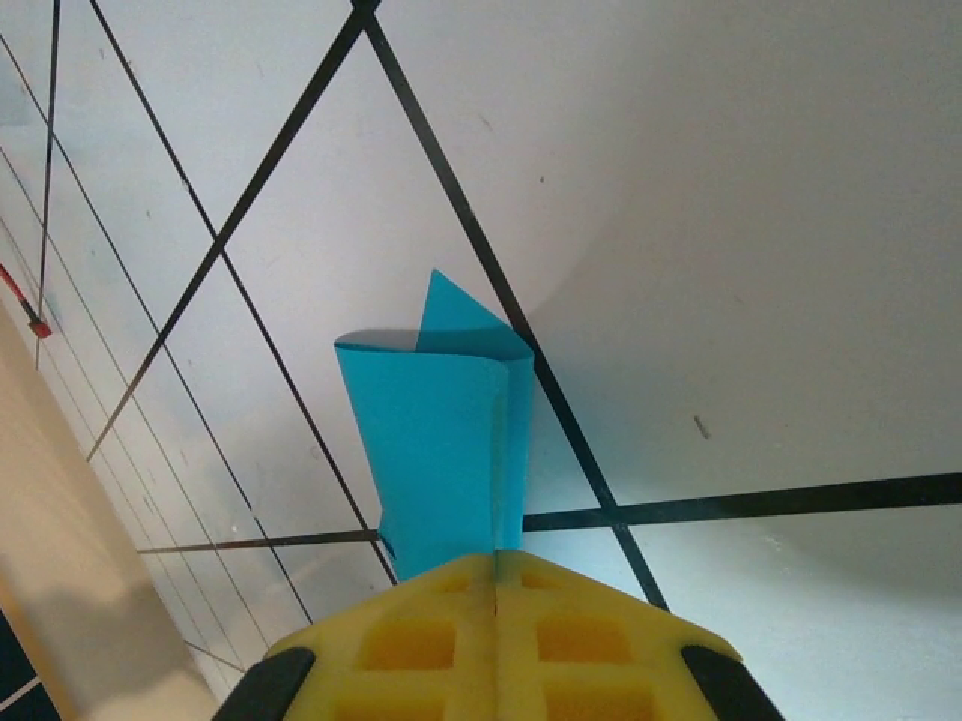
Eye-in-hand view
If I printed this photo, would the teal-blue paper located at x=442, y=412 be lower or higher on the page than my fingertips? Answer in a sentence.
In the photo, the teal-blue paper located at x=442, y=412 appears higher than the fingertips.

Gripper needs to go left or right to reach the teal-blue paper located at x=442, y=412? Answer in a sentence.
With the gripper as reference, the teal-blue paper located at x=442, y=412 sits to the left.

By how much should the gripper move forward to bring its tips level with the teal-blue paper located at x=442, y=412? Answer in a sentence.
The along-axis distance from the fingertips to the teal-blue paper located at x=442, y=412 works out to 4 cm.

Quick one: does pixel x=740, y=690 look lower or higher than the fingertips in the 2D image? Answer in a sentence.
In the 2D image, pixel x=740, y=690 appears lower than the fingertips.

